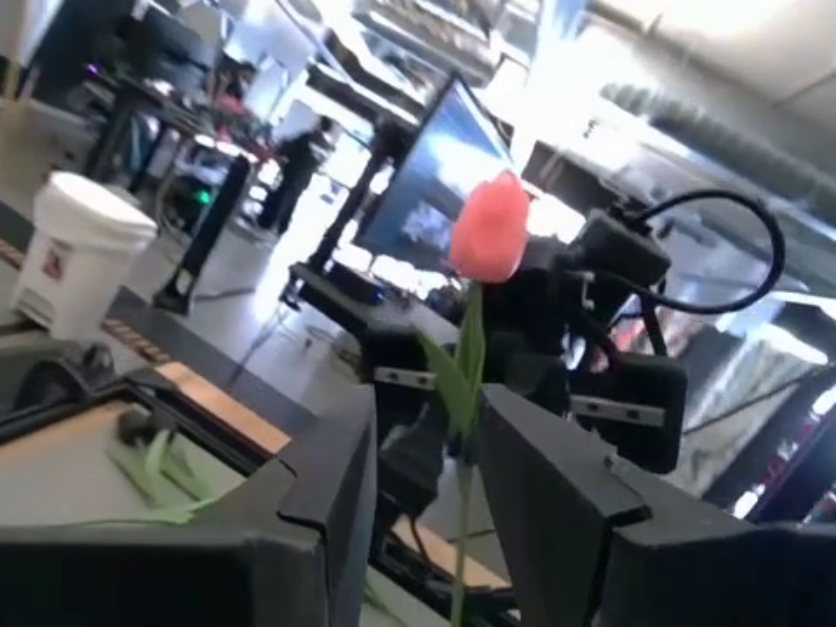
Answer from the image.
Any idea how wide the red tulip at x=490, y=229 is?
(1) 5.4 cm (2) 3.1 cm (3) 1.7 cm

2

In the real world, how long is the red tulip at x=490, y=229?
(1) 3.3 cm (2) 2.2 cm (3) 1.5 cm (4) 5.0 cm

4

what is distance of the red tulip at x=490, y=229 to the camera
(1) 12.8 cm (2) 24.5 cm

2

